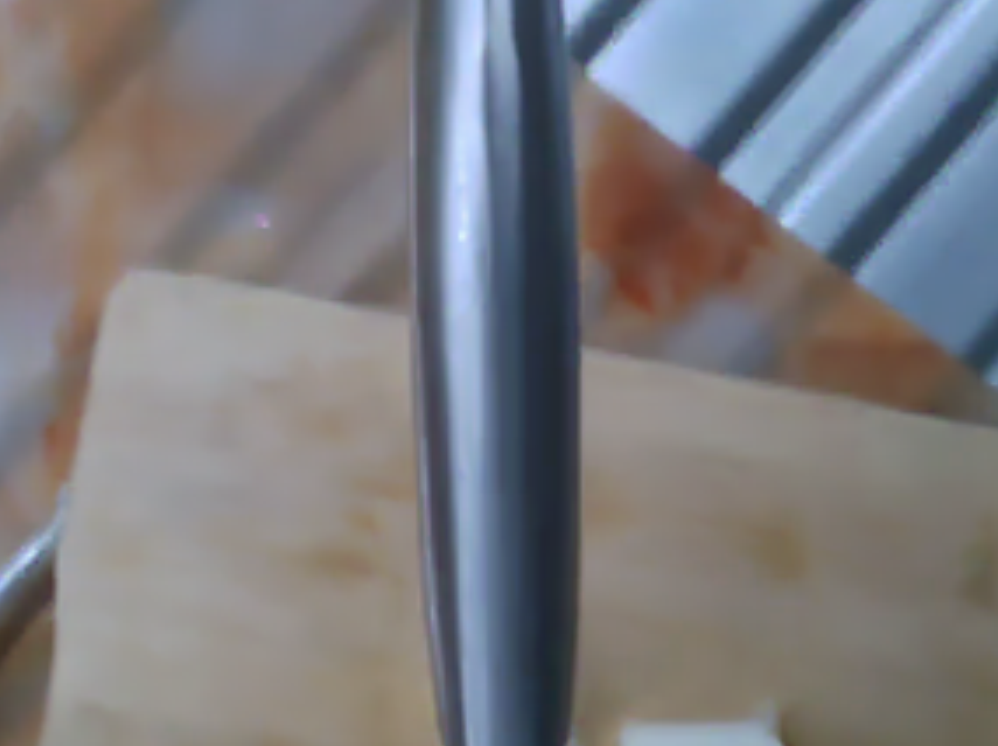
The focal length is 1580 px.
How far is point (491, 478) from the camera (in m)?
0.152
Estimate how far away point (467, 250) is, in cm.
14.9
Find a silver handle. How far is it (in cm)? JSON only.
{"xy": [495, 162], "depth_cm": 14.7}
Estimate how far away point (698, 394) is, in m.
0.356
